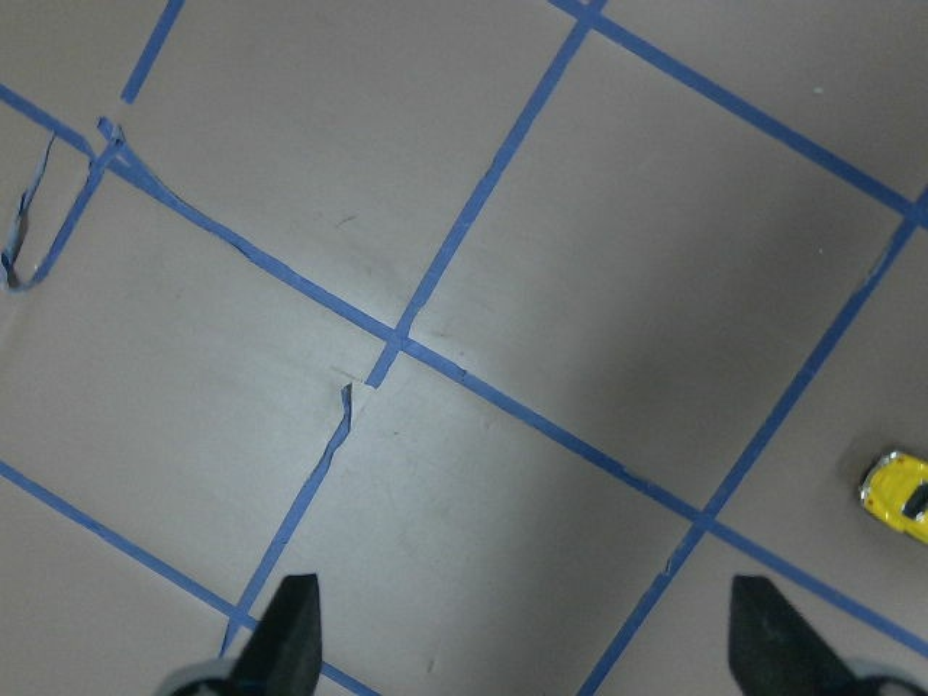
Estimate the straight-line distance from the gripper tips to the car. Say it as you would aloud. fourteen inches
